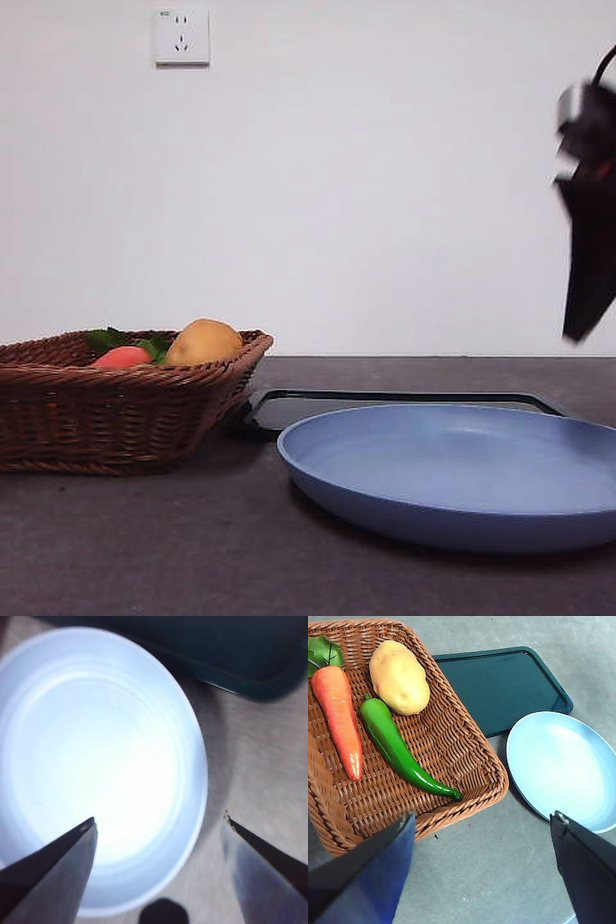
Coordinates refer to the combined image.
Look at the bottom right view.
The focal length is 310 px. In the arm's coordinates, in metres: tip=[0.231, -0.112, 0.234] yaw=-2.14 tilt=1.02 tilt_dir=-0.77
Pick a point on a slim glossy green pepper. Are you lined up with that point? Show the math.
Slim glossy green pepper: at (402, 748)
Spot straight below the gripper: (413, 919)
Gap right in the picture ≈ -0.040 m
Gap up in the picture ≈ 0.162 m
Picture right, in the arm's axes = (cos(yaw), sin(yaw)) = (cos(-2.14), sin(-2.14)) = (-0.539, -0.842)
Picture up, in the arm's axes = (-sin(yaw), cos(yaw)) = (0.842, -0.539)
Move = gap right × picture right + gap up × picture up = -0.040 × (-0.539, -0.842) + 0.162 × (0.842, -0.539) = (0.158, -0.054) m
New position = tip + move = (0.231, -0.112) + (0.158, -0.054) = (0.389, -0.166) m
Distance to move = √(0.158² + (-0.054)²) = 0.167 m
Lined up (within 0.02 m)? 0.167 ≥ 0.02, so no
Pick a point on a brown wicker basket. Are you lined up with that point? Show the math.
Brown wicker basket: at (485, 793)
Spot straight below the gripper: (413, 919)
Gap right in the picture ≈ 0.056 m
Gap up in the picture ≈ 0.115 m
Picture right, in the arm's axes = (cos(yaw), sin(yaw)) = (cos(-2.14), sin(-2.14)) = (-0.539, -0.842)
Picture up, in the arm's axes = (-sin(yaw), cos(yaw)) = (0.842, -0.539)
Move = gap right × picture right + gap up × picture up = 0.056 × (-0.539, -0.842) + 0.115 × (0.842, -0.539) = (0.067, -0.109) m
New position = tip + move = (0.231, -0.112) + (0.067, -0.109) = (0.298, -0.221) m
Distance to move = √(0.067² + (-0.109)²) = 0.128 m
Lined up (within 0.02 m)? 0.128 ≥ 0.02, so no
